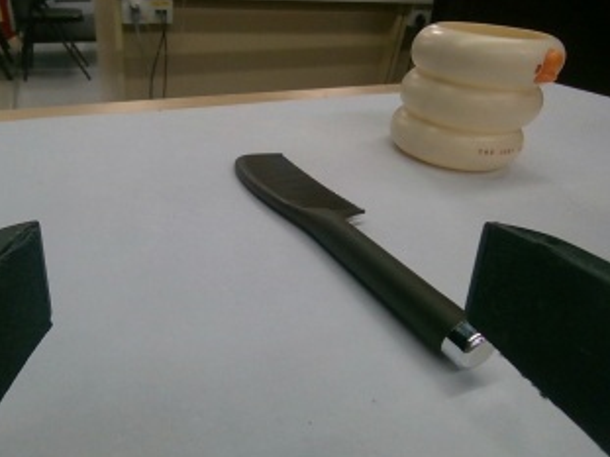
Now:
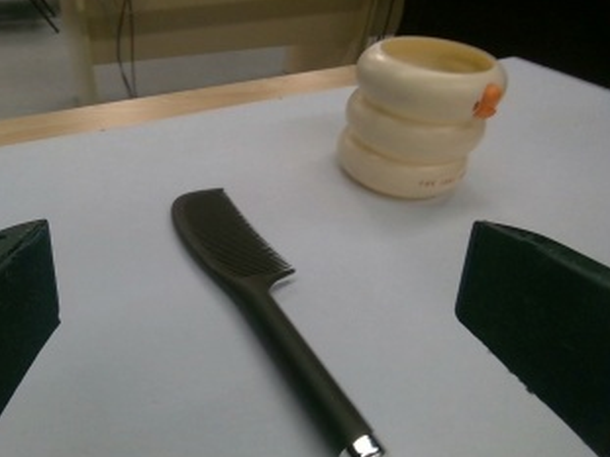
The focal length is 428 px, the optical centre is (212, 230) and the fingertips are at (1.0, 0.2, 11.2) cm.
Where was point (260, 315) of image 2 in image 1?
[335, 235]
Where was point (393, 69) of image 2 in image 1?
[452, 39]
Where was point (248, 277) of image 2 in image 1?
[318, 208]
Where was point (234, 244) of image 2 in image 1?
[300, 189]
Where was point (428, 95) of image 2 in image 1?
[489, 58]
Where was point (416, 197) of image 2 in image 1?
[475, 169]
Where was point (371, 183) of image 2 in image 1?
[429, 157]
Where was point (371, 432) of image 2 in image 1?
[468, 319]
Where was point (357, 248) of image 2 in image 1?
[423, 203]
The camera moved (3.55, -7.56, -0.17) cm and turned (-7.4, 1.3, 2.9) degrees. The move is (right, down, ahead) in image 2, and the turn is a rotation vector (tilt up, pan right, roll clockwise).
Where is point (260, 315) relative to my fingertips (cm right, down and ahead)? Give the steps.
Same point in image 1: (335, 235)
Lens distortion: small
With the camera's turn undone = (335, 235) rotated by (7.4, -1.3, -2.9) degrees = (324, 174)
Shift in y = 174 - 315 = -141 px
Pixels from centre = 174 - 230 = -56 px
Depth = (focal length · move down - pixels from centre · move ahead) / shift = (428 · (-7.56) - (-56) · (-0.17)) / (-141) = (-3235.68 - 9.52) / (-141) = -3245.2 / (-141) = 23.0 cm
Right of the camera = (x - centre x) · depth / focal length = (260 - 212) · 23.0 / 428 = 2.6 cm
Down from the camera = (y - centre y) · depth / focal length = (315 - 230) · 23.0 / 428 = 4.6 cm
From the fingertips = (right, down, depth) - fingertips = (2.6, 4.6, 23.0) - (1.0, 0.2, 11.2) = (1.6, 4.4, 11.8) cm
Is that point where the fingertips would close? no
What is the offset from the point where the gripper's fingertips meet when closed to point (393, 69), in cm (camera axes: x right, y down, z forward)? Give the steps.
Same point in image 1: (452, 39)
Lens distortion: small
With the camera's turn undone = (452, 39) rotated by (7.4, -1.3, -2.9) degrees = (444, -42)
Shift in y = -42 - 69 = -111 px
Pixels from centre = -42 - 230 = -272 px
Depth = (focal length · move down - pixels from centre · move ahead) / shift = (428 · (-7.56) - (-272) · (-0.17)) / (-111) = (-3235.68 - 46.24) / (-111) = -3281.92 / (-111) = 29.6 cm
Right of the camera = (x - centre x) · depth / focal length = (393 - 212) · 29.6 / 428 = 12.5 cm
Down from the camera = (y - centre y) · depth / focal length = (69 - 230) · 29.6 / 428 = -11.1 cm
From the fingertips = (right, down, depth) - fingertips = (12.5, -11.1, 29.6) - (1.0, 0.2, 11.2) = (11.5, -11.3, 18.4) cm
Is that point where the fingertips would close? no
